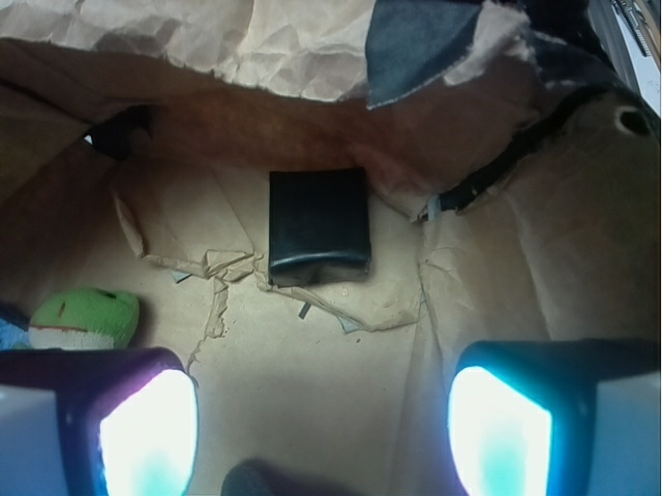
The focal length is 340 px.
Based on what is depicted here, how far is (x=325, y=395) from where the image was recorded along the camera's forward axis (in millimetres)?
140

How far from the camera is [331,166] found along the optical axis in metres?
0.16

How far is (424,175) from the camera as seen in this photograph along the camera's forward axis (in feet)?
0.45

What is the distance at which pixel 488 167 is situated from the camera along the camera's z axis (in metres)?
0.10

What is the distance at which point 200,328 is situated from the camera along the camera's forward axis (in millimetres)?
147

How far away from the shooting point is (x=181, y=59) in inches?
2.60

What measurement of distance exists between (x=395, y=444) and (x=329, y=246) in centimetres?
8.4

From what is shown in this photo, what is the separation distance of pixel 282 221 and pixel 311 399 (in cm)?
7.4

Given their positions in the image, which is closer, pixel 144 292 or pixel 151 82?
pixel 151 82

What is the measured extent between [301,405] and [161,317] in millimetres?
71

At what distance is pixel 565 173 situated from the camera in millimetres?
75

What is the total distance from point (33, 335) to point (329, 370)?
0.11 metres

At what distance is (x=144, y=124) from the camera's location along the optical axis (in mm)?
152

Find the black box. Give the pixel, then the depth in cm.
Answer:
[320,225], 13.8 cm

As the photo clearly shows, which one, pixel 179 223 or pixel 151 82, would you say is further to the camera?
pixel 179 223

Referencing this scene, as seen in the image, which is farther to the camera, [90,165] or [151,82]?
[90,165]

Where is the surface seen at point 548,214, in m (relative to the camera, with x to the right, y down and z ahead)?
(0.062, -0.010, 0.087)

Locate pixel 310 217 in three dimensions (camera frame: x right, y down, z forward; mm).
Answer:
(-2, -15, 140)
